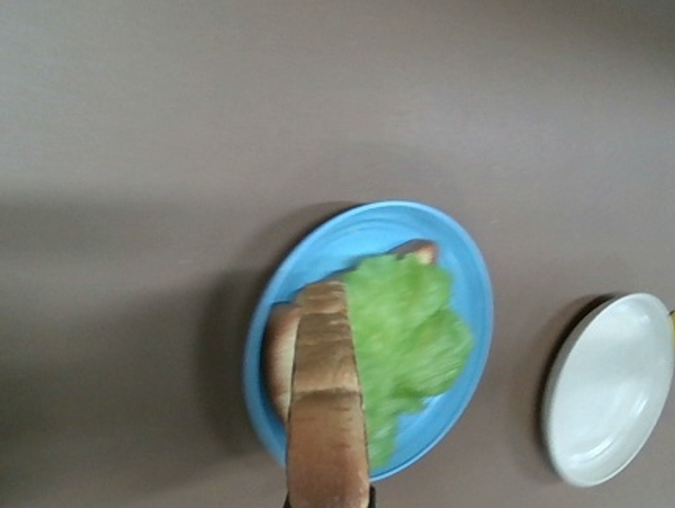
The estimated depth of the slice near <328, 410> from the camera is 14cm.
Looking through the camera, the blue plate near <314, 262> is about 39cm away.
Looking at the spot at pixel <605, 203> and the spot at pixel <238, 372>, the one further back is the spot at pixel <605, 203>.
